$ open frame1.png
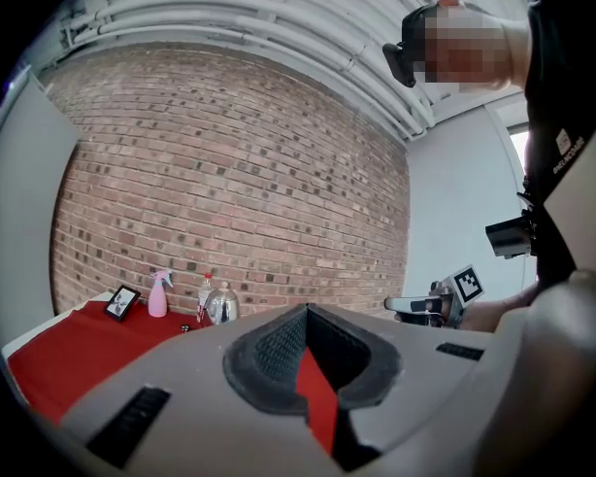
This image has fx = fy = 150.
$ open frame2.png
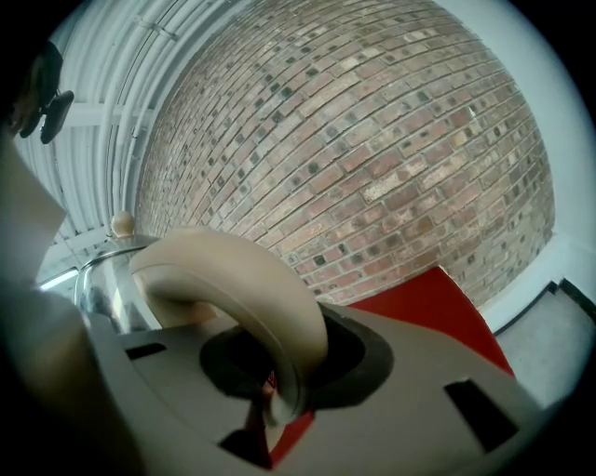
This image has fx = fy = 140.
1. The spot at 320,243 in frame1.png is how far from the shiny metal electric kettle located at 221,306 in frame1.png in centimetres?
60.2 centimetres
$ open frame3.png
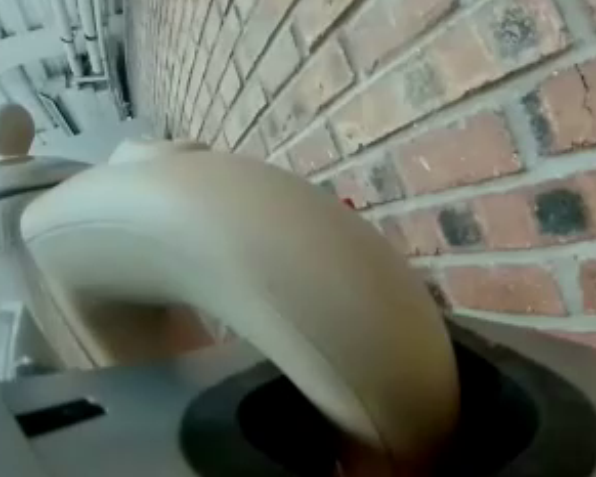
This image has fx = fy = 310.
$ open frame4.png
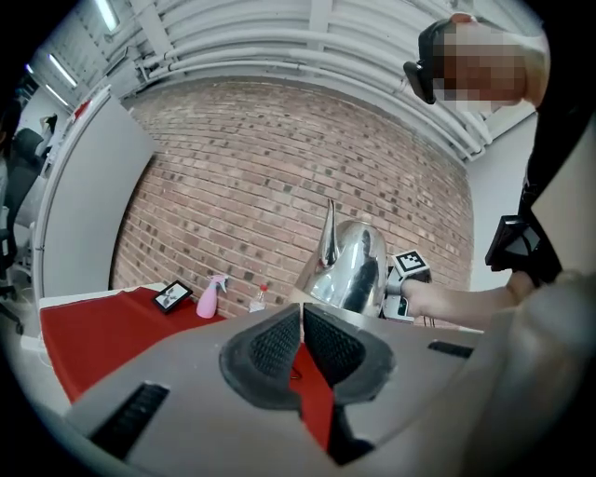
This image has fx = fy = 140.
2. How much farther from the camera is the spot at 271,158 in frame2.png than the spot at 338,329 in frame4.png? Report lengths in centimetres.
39.9 centimetres
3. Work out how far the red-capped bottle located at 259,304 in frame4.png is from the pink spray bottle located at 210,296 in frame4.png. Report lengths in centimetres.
22.2 centimetres
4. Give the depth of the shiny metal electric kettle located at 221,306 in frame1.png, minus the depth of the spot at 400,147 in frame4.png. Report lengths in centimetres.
-35.8 centimetres
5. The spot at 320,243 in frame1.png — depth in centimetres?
85.0 centimetres
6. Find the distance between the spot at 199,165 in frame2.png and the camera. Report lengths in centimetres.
59.4 centimetres
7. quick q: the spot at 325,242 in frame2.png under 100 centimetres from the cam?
Yes
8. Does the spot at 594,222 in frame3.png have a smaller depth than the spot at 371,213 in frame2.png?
Yes
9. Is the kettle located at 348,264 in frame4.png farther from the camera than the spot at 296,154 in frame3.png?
No
